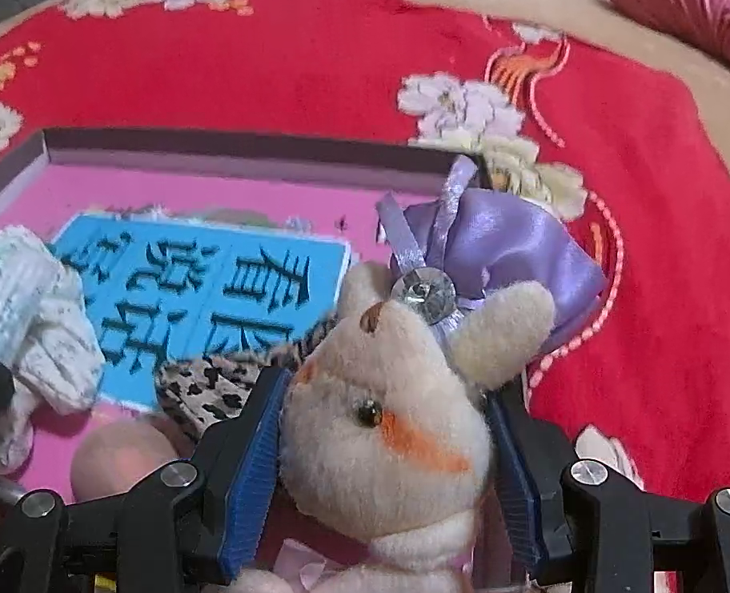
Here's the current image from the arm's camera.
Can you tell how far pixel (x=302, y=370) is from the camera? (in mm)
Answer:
106 mm
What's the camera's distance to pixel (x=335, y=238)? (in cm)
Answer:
24.9 cm
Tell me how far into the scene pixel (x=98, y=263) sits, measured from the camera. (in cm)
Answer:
22.6 cm
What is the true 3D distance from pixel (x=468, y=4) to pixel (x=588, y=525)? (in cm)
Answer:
72.0 cm
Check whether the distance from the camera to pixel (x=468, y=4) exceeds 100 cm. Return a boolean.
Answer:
False
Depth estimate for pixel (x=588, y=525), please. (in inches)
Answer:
2.6 in
